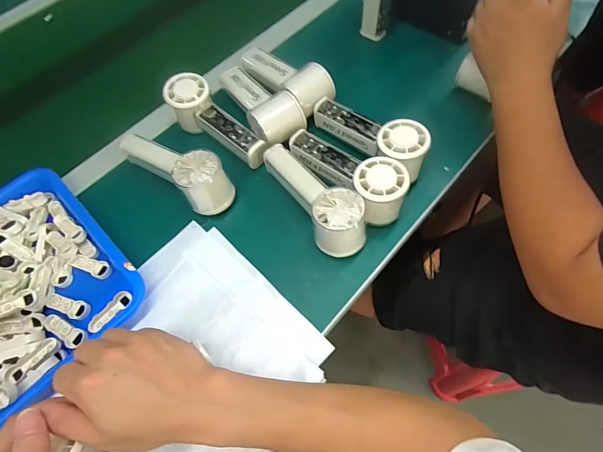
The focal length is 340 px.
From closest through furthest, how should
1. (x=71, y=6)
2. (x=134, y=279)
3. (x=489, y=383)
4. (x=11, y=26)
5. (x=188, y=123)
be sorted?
(x=134, y=279) < (x=188, y=123) < (x=11, y=26) < (x=71, y=6) < (x=489, y=383)

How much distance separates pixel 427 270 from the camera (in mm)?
562

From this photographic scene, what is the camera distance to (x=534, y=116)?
1.144 ft

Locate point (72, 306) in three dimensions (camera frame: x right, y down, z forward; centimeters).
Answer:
(-25.1, 8.8, 37.3)

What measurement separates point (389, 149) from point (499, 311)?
0.310 meters

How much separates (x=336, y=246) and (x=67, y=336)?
11.84 inches

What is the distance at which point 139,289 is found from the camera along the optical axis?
0.359 m

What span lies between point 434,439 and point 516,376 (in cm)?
33.1

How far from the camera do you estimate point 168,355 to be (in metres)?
0.269

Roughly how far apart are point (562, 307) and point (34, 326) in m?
0.535

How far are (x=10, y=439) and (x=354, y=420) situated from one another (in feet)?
0.808

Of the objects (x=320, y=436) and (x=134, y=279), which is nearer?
(x=320, y=436)

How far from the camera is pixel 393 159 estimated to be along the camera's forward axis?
367 millimetres

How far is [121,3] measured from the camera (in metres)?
0.698

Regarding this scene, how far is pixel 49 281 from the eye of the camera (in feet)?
1.234

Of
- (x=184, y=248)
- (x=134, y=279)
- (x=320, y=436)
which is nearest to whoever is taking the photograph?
(x=320, y=436)

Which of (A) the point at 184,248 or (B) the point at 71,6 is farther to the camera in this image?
(B) the point at 71,6

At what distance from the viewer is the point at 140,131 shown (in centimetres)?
46.8

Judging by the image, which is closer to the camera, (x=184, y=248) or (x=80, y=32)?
(x=184, y=248)

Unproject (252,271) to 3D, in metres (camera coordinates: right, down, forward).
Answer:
(-0.055, 0.050, 0.380)

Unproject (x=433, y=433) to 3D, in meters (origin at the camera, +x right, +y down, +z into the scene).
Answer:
(0.103, 0.163, 0.268)

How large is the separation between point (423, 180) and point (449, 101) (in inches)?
5.32

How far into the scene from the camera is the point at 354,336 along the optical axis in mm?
1009
